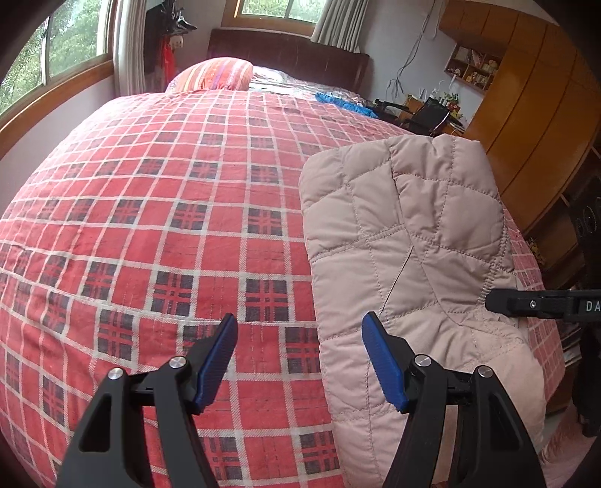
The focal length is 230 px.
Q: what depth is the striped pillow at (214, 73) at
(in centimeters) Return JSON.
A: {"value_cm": 99.4}
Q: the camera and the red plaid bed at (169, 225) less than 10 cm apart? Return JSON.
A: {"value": false}
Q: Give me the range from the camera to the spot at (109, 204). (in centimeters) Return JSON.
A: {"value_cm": 23.2}
